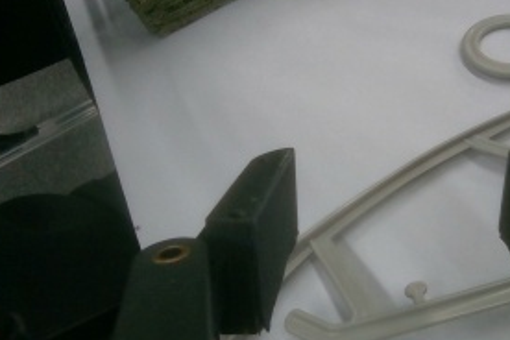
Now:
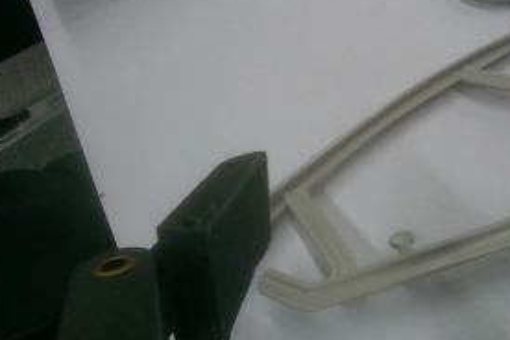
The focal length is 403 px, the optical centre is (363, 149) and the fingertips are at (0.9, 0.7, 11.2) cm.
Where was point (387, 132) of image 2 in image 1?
[404, 189]
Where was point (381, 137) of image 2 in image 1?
[399, 194]
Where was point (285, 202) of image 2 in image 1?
[310, 248]
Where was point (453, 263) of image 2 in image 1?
[462, 314]
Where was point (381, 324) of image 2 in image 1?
out of view
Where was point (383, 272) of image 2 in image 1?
[397, 319]
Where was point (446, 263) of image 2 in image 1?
[455, 314]
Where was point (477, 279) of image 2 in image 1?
[482, 331]
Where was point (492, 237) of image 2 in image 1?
[497, 292]
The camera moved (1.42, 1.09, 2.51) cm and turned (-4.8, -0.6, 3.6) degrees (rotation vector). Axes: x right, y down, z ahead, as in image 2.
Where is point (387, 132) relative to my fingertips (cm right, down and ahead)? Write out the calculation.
Same point in image 1: (404, 189)
Lens distortion: small
Corrected for the turn = (404, 189) rotated by (4.8, 0.6, -3.6) degrees = (409, 152)
Parallax in x = 409 - 387 = 22 px
Pixels from centre = 409 - 363 = 46 px
Depth = (focal length × move right - pixels from centre × move ahead) / parallax = (403 × 1.42 - 46 × 2.51) / 22 = (572.26 - 115.46) / 22 = 456.8 / 22 = 20.8 cm
Right of the camera = (x - centre x) × depth / focal length = (387 - 363) × 20.8 / 403 = 1.2 cm
Down from the camera = (y - centre y) × depth / focal length = (132 - 149) × 20.8 / 403 = -0.9 cm
Offset = (right, down, depth) - fingertips = (1.2, -0.9, 20.8) - (0.9, 0.7, 11.2) = (0.3, -1.6, 9.6) cm
Between the fingers? no
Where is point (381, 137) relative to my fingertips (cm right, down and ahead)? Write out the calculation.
Same point in image 1: (399, 194)
Lens distortion: small
Corrected for the turn = (399, 194) rotated by (4.8, 0.6, -3.6) degrees = (405, 158)
Parallax in x = 405 - 381 = 24 px
Pixels from centre = 405 - 363 = 42 px
Depth = (focal length × move right - pixels from centre × move ahead) / parallax = (403 × 1.42 - 42 × 2.51) / 24 = (572.26 - 105.42) / 24 = 466.84 / 24 = 19.5 cm
Right of the camera = (x - centre x) × depth / focal length = (381 - 363) × 19.5 / 403 = 0.9 cm
Down from the camera = (y - centre y) × depth / focal length = (137 - 149) × 19.5 / 403 = -0.6 cm
Offset = (right, down, depth) - fingertips = (0.9, -0.6, 19.5) - (0.9, 0.7, 11.2) = (0.0, -1.3, 8.3) cm
Between the fingers? no
